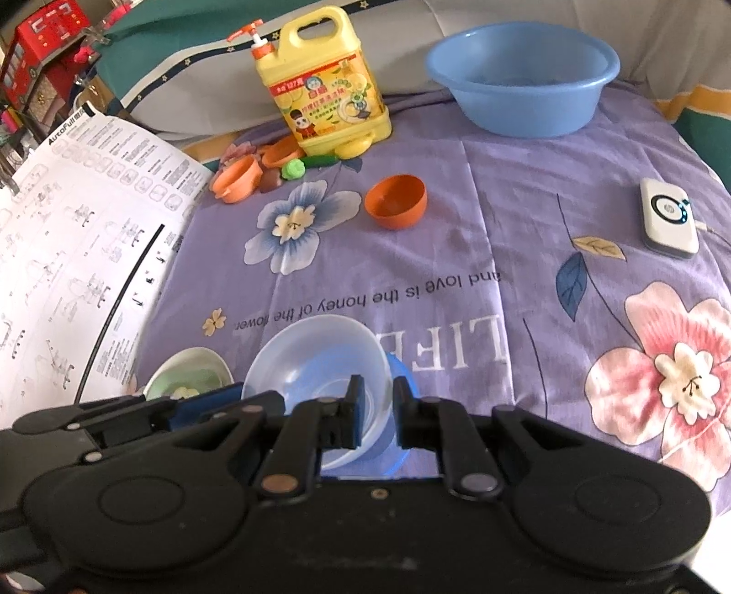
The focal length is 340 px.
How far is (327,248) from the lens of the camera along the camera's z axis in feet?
1.253

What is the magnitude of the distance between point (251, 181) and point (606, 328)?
543 millimetres

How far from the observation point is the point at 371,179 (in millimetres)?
430

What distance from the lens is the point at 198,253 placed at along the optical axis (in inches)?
19.26

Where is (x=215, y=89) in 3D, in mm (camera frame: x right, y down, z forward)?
(-323, -420, 517)

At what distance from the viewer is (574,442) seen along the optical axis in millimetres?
66

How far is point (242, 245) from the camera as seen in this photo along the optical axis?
453 millimetres

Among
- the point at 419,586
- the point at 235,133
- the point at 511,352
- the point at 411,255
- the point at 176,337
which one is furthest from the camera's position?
the point at 235,133

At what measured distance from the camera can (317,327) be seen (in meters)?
0.180

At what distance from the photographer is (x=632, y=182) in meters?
0.281

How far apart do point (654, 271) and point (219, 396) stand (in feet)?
1.122

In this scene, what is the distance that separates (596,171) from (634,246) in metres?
0.119

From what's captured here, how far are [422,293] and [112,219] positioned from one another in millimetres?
605

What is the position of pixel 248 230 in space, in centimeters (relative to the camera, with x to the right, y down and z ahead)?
(-19.3, -10.5, 46.9)

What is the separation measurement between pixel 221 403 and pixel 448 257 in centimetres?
23.3

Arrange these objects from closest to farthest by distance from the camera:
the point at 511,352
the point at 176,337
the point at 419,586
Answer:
the point at 419,586 < the point at 511,352 < the point at 176,337

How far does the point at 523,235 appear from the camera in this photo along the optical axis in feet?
0.976

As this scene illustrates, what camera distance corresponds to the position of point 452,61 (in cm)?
41.6

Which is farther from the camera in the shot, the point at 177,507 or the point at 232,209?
the point at 232,209

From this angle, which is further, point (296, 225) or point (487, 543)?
point (296, 225)

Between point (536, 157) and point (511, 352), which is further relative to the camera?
point (536, 157)

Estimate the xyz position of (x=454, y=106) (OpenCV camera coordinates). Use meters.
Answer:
(0.124, -0.315, 0.474)

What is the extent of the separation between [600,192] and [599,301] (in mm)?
141
